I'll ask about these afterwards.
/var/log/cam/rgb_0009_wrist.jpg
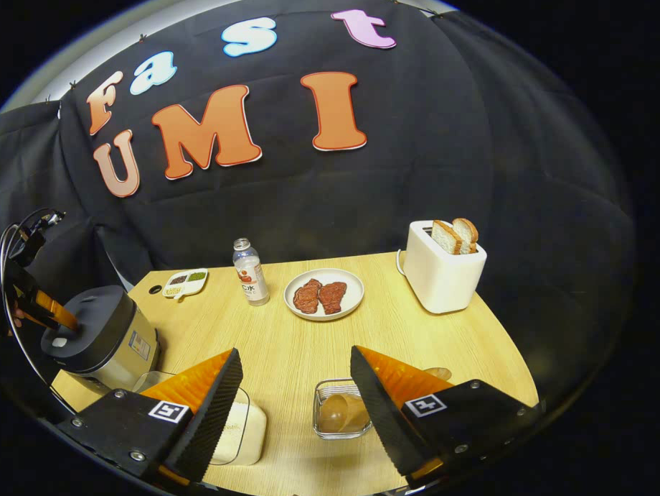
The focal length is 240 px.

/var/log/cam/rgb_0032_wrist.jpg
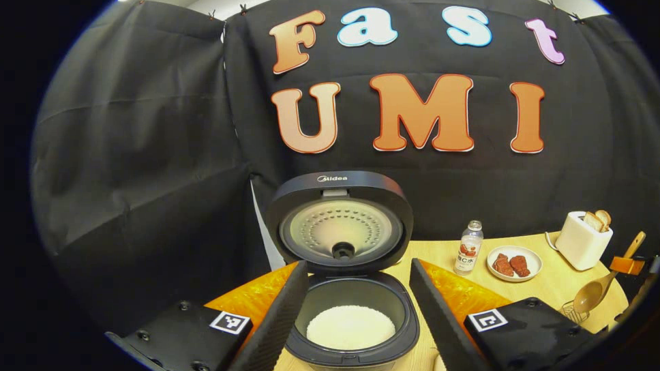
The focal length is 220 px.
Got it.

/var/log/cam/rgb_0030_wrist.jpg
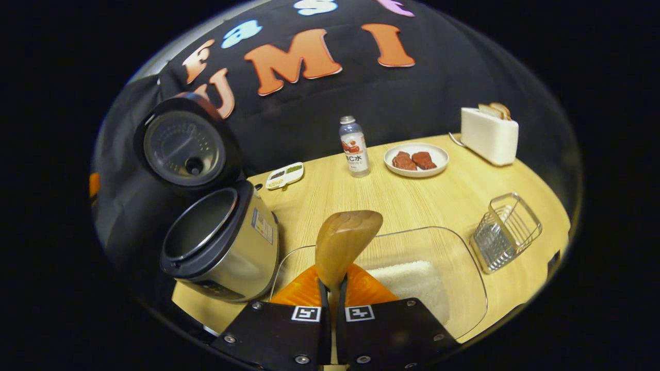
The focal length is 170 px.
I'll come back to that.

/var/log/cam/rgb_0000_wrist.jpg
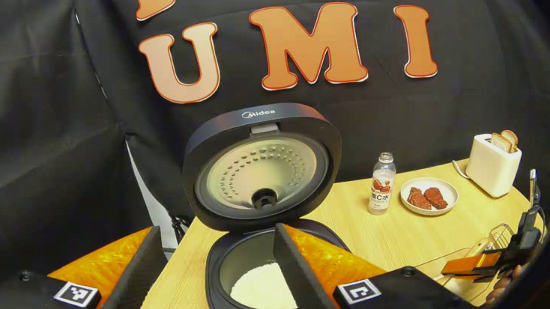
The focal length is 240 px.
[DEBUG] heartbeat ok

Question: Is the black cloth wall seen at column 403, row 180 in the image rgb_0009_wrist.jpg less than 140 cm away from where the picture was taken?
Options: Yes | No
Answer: Yes

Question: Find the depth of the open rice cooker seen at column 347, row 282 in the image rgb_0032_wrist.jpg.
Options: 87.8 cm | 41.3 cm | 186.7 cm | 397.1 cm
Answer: 41.3 cm

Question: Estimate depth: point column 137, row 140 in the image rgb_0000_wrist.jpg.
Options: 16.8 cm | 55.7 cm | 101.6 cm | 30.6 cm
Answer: 101.6 cm

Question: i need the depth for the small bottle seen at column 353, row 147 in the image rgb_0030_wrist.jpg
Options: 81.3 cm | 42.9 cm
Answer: 42.9 cm

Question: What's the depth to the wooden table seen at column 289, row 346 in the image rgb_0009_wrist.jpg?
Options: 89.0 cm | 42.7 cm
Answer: 42.7 cm

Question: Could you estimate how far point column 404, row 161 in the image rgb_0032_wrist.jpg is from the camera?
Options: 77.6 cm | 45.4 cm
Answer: 77.6 cm

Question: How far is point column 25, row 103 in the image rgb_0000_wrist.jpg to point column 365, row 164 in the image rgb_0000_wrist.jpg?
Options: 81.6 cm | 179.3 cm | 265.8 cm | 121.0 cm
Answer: 121.0 cm

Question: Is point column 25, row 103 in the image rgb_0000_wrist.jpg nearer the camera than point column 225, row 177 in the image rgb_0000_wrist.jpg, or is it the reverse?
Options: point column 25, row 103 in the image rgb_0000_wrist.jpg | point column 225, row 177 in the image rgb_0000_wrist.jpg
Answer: point column 225, row 177 in the image rgb_0000_wrist.jpg

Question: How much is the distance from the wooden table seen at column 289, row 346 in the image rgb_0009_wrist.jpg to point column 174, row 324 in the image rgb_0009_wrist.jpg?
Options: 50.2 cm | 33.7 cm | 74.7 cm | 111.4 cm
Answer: 33.7 cm

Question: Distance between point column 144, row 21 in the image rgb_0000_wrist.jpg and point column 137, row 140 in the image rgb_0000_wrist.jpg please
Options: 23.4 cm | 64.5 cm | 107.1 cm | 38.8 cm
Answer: 64.5 cm

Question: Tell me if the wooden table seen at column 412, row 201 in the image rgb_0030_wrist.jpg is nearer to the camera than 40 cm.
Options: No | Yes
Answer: Yes

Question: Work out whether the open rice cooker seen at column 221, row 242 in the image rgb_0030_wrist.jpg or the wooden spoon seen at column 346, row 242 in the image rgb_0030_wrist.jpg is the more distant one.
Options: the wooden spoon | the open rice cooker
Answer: the open rice cooker

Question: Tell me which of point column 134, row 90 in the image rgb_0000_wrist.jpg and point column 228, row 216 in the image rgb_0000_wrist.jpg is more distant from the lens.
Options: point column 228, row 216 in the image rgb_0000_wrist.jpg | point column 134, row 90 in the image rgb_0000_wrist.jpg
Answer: point column 134, row 90 in the image rgb_0000_wrist.jpg

